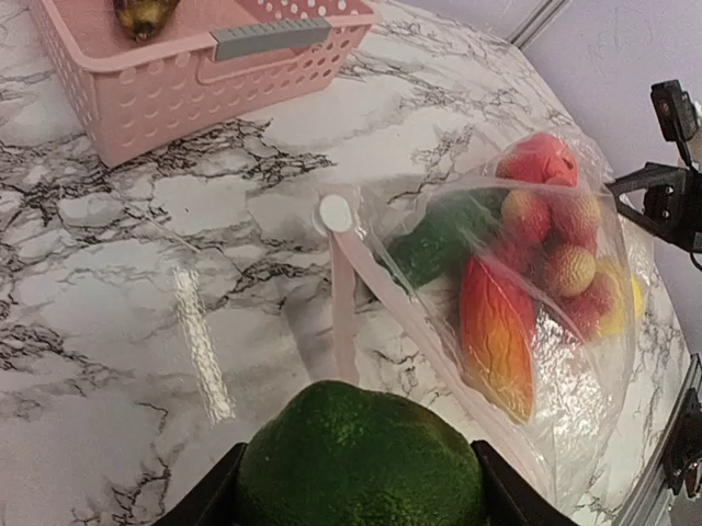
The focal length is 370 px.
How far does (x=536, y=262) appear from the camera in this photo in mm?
221

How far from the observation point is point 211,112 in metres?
0.20

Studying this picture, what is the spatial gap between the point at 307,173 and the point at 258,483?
0.21 m

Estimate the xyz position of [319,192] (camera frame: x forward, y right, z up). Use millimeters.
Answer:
(240, -25, 51)

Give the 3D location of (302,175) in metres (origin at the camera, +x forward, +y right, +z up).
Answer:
(0.239, -0.037, 0.063)

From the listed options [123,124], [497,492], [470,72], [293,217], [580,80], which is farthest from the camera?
[580,80]

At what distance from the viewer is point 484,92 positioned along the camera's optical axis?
16.72 inches

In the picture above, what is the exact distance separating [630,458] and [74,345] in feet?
1.53

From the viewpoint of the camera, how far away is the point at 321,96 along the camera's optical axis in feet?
0.93

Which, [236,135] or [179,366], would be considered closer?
[179,366]

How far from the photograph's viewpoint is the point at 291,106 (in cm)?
26.3

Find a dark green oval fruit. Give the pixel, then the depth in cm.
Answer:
(362, 461), 6.1 cm

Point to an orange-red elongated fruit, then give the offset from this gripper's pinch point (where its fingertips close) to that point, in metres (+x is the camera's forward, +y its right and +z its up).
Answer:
(496, 341), offset (0.112, 0.081, 0.011)

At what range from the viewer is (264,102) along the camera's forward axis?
24.1cm

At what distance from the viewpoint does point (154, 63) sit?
130 millimetres

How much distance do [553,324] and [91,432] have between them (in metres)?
0.26

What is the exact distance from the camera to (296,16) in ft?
0.87

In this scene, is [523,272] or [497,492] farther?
[523,272]
